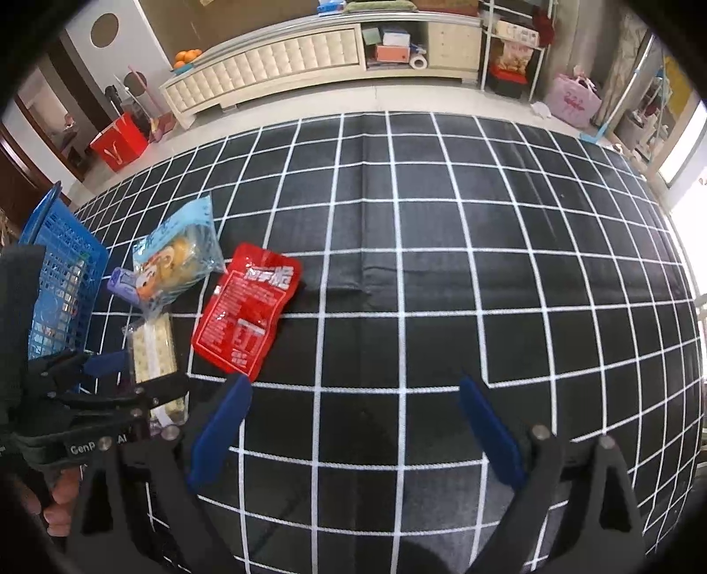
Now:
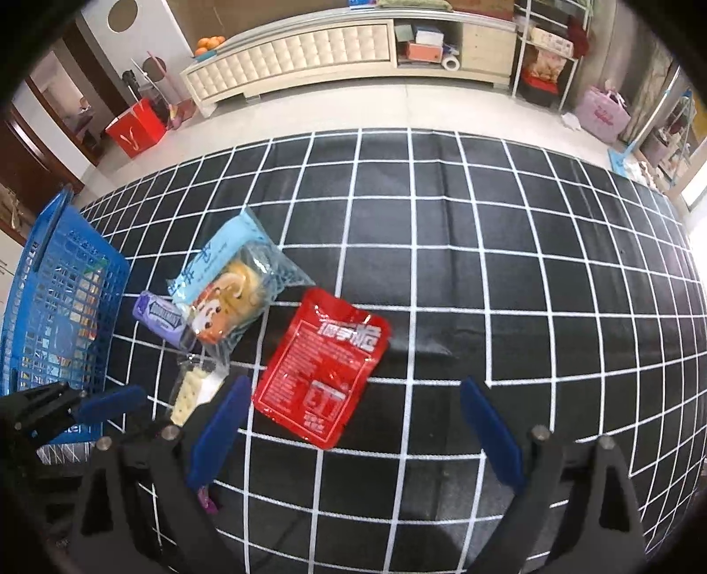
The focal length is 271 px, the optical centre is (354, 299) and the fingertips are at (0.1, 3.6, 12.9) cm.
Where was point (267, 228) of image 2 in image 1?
[216, 205]
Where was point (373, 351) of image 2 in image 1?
[288, 288]
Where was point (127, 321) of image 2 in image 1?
[104, 298]
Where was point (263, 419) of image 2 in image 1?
[200, 359]
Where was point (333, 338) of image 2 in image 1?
[255, 280]
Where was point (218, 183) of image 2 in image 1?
[182, 176]
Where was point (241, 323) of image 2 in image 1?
[183, 281]
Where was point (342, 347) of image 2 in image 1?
[263, 288]
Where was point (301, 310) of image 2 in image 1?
[233, 262]
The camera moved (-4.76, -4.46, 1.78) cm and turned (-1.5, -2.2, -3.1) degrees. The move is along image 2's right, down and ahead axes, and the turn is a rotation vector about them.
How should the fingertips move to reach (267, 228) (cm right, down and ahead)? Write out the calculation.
Same point in image 1: (216, 205)
Lens distortion: too large to triangulate
Depth by eye ~ 21.2 cm
Right of the camera ~ -7.3 cm
Down from the camera ~ -6.0 cm
From the fingertips = (right, down, depth) - fingertips = (-7.3, -6.0, 21.2) - (0.1, 3.6, 12.9) = (-7.4, -9.6, 8.3) cm
Between the fingers? no
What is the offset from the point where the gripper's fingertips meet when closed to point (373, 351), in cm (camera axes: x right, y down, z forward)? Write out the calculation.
Same point in image 1: (288, 288)
Lens distortion: small
With the camera's turn undone = (288, 288) rotated by (1.5, 2.2, 3.1) degrees = (300, 278)
Disparity in x = 300 - 373 = -73 px
Pixels from centre = 300 - 354 = -54 px
Depth = (focal length * move right - pixels from centre * move ahead) / disparity = (271 * (-4.76) - (-54) * 1.78) / (-73) = (-1289.96 - (-96.12)) / (-73) = -1193.84 / (-73) = 16.4 cm
Right of the camera = (x - centre x) * depth / focal length = (373 - 354) * 16.4 / 271 = 1.1 cm
Down from the camera = (y - centre y) * depth / focal length = (351 - 299) * 16.4 / 271 = 3.1 cm
From the fingertips = (right, down, depth) - fingertips = (1.1, 3.1, 16.4) - (0.1, 3.6, 12.9) = (1.0, -0.5, 3.5) cm
Between the fingers? no
